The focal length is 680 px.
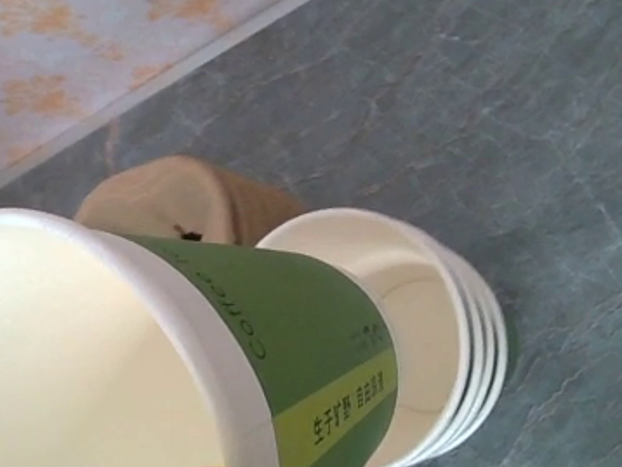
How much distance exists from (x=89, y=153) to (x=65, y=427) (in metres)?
0.388

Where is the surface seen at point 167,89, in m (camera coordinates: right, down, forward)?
(-0.103, -0.103, 0.480)

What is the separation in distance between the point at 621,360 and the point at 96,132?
1.243 feet

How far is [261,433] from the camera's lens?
0.093 m

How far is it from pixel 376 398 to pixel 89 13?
14.36 inches

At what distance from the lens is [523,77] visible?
0.371m

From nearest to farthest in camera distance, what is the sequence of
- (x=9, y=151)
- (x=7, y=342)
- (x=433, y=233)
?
(x=7, y=342)
(x=433, y=233)
(x=9, y=151)

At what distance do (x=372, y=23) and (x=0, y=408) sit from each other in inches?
13.29

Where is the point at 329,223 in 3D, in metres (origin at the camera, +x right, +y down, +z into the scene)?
(0.006, -0.003, 0.232)

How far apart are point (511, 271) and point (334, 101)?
0.482ft

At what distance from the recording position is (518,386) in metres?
0.348

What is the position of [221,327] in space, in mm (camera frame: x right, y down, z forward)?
(-13, 14, 98)

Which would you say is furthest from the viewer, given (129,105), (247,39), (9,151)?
(9,151)

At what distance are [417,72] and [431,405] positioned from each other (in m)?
0.238

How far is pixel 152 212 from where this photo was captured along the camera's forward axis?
1.085 feet

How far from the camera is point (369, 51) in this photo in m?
0.414

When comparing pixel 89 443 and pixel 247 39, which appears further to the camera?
pixel 247 39

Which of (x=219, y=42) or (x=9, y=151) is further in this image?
(x=9, y=151)

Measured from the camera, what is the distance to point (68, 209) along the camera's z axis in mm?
505

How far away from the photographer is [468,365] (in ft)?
0.681

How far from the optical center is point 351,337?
138 millimetres

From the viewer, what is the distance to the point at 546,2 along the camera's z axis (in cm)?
37.2

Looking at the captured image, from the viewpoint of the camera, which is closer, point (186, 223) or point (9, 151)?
point (186, 223)
